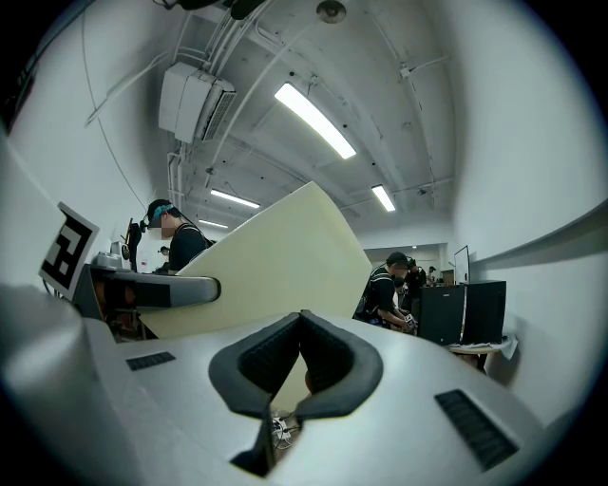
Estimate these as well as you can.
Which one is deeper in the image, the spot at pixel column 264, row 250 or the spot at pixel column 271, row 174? spot at pixel column 271, row 174
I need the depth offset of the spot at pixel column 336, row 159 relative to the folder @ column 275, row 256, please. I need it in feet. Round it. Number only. 8
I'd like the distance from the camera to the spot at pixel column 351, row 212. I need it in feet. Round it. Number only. 16
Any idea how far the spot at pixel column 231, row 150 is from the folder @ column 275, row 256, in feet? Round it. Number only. 11
